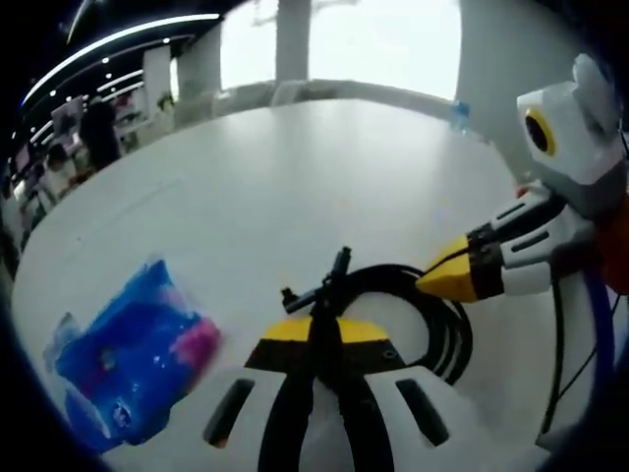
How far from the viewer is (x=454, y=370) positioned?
3.79 inches

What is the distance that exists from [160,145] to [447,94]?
216.2 centimetres

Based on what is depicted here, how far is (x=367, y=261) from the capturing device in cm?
17.6

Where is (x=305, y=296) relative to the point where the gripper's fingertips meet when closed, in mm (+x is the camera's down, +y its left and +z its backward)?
(-5, 9, -13)

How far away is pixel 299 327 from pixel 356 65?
2501 millimetres

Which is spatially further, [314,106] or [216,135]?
[314,106]

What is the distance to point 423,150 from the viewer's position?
0.44 m

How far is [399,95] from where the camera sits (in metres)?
1.67

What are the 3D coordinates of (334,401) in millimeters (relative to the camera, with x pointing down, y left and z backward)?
(98, -7, -90)

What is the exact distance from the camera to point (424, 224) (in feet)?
0.71

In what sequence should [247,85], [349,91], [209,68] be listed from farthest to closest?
1. [209,68]
2. [349,91]
3. [247,85]

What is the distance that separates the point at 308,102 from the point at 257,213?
1.20m

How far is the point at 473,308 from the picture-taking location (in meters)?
0.13

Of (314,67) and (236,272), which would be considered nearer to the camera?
(236,272)

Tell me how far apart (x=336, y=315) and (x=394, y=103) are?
222.2 centimetres

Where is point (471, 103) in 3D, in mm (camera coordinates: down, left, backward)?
(-1154, -1353, -1265)

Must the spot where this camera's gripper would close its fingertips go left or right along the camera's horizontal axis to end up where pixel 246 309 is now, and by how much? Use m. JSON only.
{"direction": "left", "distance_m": 0.052}

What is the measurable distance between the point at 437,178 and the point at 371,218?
196 millimetres

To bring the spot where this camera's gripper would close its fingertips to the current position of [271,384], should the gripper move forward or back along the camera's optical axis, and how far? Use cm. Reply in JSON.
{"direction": "back", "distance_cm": 7.2}

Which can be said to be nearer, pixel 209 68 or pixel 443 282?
pixel 443 282

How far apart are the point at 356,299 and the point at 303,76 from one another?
9.428 ft

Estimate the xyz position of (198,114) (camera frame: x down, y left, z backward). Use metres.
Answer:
(-1.203, 1.291, -1.632)

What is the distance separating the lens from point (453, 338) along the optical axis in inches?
4.63

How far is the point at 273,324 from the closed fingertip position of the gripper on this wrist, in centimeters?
3.3

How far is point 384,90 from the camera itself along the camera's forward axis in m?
1.72

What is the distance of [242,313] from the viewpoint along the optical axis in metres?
0.13

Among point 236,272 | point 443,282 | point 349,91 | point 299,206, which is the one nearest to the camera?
point 443,282
